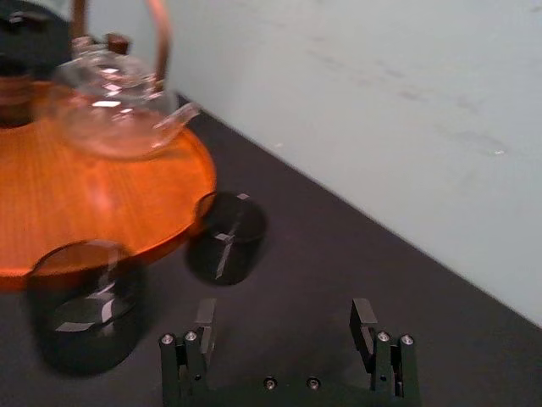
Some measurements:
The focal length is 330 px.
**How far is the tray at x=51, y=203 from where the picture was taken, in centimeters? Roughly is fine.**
31 centimeters

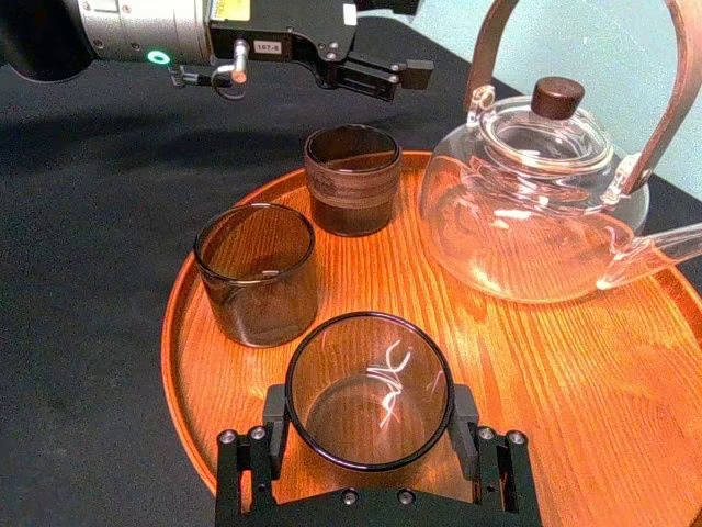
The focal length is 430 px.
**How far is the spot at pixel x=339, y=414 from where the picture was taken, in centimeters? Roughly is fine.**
20 centimeters

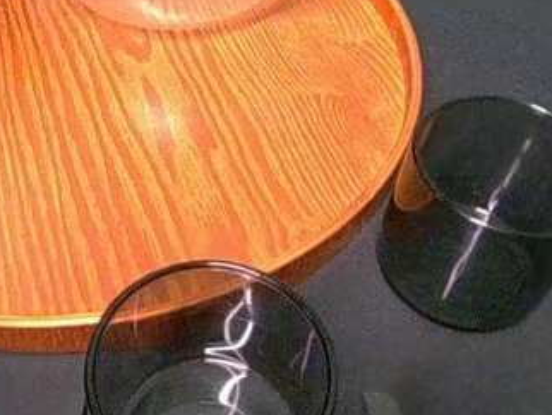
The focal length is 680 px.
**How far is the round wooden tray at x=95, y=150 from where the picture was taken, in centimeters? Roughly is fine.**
30 centimeters

